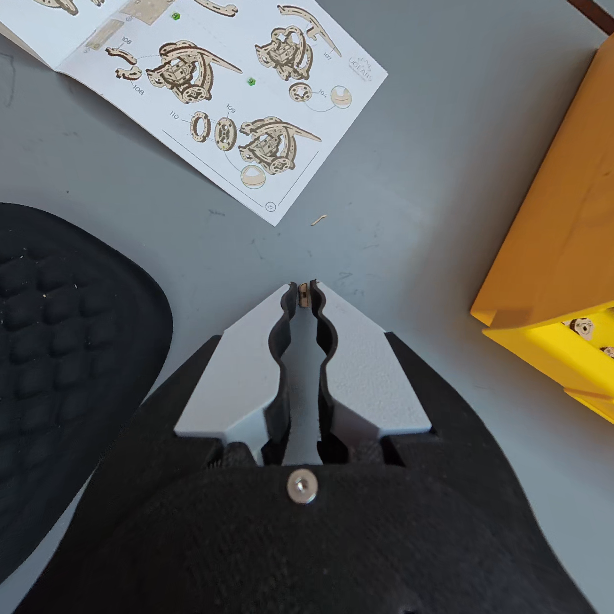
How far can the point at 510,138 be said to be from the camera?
19.3 cm

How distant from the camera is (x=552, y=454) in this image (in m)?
0.172

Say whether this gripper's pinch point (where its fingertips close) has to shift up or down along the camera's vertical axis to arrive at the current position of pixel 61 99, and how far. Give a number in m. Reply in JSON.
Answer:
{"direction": "up", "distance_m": 0.105}

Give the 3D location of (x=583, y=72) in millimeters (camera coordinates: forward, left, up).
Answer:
(211, -226, 192)

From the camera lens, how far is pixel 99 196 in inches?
5.69

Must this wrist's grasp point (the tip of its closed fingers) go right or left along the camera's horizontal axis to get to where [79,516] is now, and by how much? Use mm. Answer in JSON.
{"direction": "left", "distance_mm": 42}

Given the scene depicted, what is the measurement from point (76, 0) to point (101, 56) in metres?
0.036

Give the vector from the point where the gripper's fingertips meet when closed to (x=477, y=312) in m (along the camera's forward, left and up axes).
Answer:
(0.011, -0.110, -0.017)

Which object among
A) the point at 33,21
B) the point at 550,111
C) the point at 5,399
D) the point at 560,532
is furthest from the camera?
the point at 550,111

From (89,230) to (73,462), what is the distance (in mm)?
116

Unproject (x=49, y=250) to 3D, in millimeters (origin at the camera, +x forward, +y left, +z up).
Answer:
(123, 123, 27)

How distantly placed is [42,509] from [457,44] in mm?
376

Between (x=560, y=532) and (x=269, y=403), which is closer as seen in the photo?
(x=269, y=403)

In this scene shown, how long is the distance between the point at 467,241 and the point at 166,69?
8.40 inches

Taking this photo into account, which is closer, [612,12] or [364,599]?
[364,599]

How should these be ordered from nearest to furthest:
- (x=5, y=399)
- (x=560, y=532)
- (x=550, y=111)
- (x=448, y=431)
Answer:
(x=448, y=431), (x=5, y=399), (x=560, y=532), (x=550, y=111)

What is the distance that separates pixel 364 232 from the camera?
168 mm

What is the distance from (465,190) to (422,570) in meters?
0.211

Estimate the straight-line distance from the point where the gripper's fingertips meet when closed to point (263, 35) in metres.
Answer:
0.158

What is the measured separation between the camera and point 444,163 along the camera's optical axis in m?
0.182

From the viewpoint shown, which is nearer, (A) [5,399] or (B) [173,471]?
(B) [173,471]

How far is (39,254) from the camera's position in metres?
0.122

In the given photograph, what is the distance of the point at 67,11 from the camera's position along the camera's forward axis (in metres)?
0.143

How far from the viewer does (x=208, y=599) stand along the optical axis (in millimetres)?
38

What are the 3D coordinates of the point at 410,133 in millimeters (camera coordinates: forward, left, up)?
(180, -72, 122)

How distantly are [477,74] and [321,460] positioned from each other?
29.3 cm

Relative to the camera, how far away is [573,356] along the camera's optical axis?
0.399 ft
